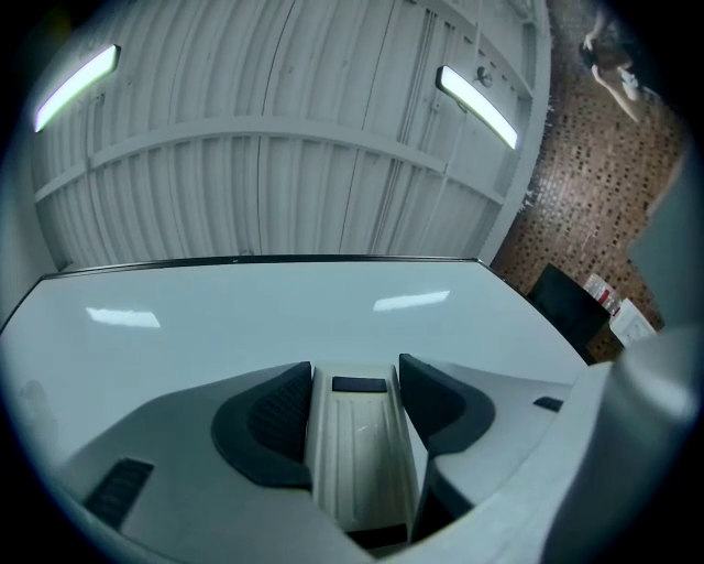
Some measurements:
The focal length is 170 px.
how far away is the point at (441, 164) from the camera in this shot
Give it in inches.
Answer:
Approximately 47.6 in.
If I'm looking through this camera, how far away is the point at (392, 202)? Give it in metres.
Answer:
Estimated at 1.434 m.
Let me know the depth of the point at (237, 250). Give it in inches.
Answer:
Depth: 48.2 in.
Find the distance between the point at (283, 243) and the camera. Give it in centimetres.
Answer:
134.3 cm, roughly.
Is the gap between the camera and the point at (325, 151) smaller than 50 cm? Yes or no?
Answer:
No.
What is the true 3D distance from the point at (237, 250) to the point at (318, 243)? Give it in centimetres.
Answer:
I get 71.3 cm.
